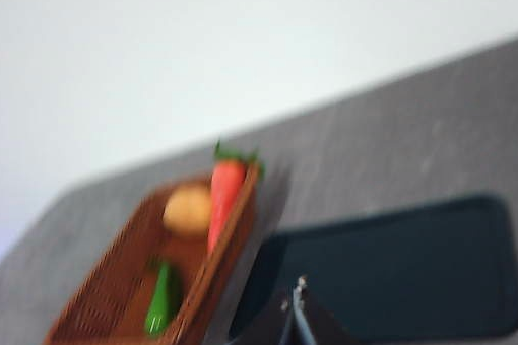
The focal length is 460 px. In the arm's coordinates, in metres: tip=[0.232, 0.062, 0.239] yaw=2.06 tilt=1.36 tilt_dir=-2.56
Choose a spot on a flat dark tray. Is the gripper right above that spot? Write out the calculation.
Flat dark tray: pixel (398, 269)
Going straight down, the gripper lands: below the picture
Offset right in the picture ≈ 0.018 m
Offset up in the picture ≈ 0.233 m
Picture right, in the arm's axes = (cos(yaw), sin(yaw)) = (cos(2.06), sin(2.06)) = (-0.470, 0.883)
Picture up, in the arm's axes = (-sin(yaw), cos(yaw)) = (-0.883, -0.470)
Move = offset right × picture right + offset up × picture up = 0.018 × (-0.470, 0.883) + 0.233 × (-0.883, -0.470) = (-0.214, -0.094) m
New position = tip + move = (0.232, 0.062) + (-0.214, -0.094) = (0.018, -0.032) m
Distance to move = √((-0.214)² + (-0.094)²) = 0.234 m
Lined up (within 0.02 m)? 0.234 ≥ 0.02, so no
